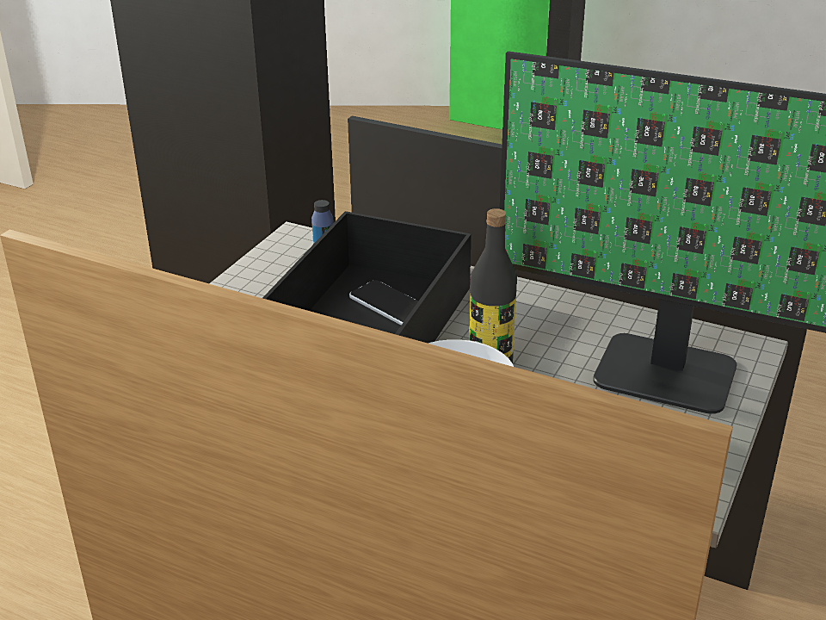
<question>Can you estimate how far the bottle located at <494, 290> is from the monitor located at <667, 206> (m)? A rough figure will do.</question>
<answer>0.3 meters</answer>
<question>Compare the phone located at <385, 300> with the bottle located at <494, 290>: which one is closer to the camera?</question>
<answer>The bottle</answer>
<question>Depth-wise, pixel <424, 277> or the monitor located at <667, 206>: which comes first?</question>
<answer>The monitor located at <667, 206></answer>
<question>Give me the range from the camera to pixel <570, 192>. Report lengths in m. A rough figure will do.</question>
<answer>1.8 meters</answer>
